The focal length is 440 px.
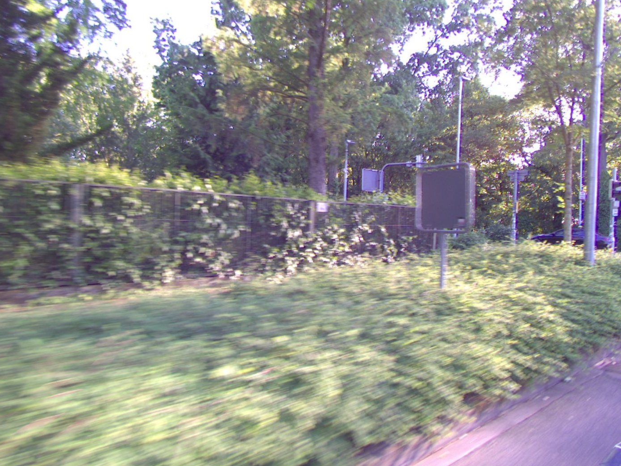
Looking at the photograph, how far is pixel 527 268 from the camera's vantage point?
675cm

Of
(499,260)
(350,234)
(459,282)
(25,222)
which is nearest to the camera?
(459,282)

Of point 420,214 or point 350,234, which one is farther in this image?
point 350,234

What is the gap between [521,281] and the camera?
5.90m

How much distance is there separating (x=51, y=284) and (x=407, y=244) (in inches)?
357

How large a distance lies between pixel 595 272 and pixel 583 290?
5.71ft

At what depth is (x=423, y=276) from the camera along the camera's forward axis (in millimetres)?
5642

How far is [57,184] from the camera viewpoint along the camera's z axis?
6.51 meters

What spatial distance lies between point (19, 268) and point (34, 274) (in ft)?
0.70

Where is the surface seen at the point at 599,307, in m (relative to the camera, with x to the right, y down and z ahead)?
(3.56, 0.88, 5.82)

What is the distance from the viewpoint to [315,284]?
17.5 ft

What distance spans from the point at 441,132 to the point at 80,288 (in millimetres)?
42655

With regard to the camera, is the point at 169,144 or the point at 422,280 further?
the point at 169,144

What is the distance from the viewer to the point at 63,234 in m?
6.60

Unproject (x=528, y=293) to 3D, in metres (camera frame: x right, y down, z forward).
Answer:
(2.49, 0.67, 5.33)

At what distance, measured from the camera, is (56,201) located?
256 inches

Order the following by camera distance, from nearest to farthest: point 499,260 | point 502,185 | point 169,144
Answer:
point 499,260 → point 169,144 → point 502,185

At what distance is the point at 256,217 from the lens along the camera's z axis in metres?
9.07

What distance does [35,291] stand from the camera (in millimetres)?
6141

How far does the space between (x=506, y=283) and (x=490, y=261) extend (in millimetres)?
2283

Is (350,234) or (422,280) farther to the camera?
(350,234)

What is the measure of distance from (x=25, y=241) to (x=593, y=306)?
764 centimetres

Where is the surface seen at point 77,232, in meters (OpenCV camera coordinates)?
(-3.59, -0.01, 6.56)
